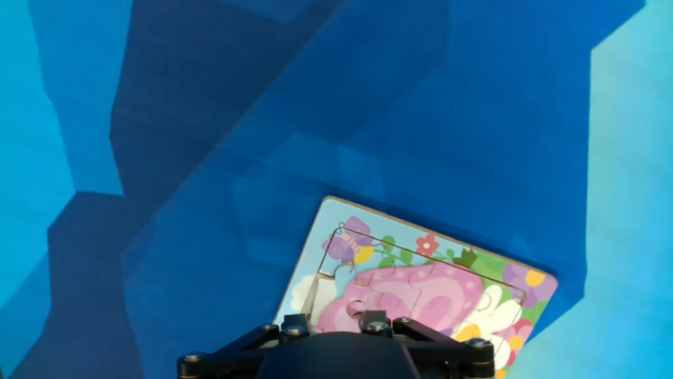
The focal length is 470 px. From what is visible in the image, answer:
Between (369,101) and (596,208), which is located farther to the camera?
(596,208)

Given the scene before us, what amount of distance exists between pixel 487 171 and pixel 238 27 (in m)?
0.150

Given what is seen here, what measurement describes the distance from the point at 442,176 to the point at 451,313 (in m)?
0.085

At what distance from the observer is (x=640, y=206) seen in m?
0.274

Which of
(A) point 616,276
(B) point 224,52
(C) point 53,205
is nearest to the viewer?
(B) point 224,52

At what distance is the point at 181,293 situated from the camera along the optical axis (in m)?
0.276

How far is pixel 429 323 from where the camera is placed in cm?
28.7

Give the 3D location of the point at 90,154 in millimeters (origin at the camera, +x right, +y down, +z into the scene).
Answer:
(-129, -22, 247)

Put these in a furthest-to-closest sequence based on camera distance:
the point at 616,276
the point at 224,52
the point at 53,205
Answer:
the point at 616,276
the point at 53,205
the point at 224,52

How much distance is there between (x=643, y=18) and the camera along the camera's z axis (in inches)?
9.41

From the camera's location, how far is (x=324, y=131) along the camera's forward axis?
249 mm

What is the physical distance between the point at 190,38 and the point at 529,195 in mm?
197

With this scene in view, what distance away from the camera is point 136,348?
28.6 centimetres

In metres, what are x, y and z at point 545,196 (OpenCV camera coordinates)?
(0.115, 0.000, 0.268)

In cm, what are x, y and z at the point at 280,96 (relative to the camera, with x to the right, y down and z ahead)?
(-3.1, -5.1, 24.2)

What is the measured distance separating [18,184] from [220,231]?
10.7cm

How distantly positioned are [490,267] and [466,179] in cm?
5.6

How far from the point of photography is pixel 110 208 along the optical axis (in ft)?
0.844

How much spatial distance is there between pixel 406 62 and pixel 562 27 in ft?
0.260

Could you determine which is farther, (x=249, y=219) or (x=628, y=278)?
(x=628, y=278)

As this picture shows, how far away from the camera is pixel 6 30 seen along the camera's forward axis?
0.226 metres

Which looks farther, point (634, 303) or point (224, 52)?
point (634, 303)

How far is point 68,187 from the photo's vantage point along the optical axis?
0.252 meters
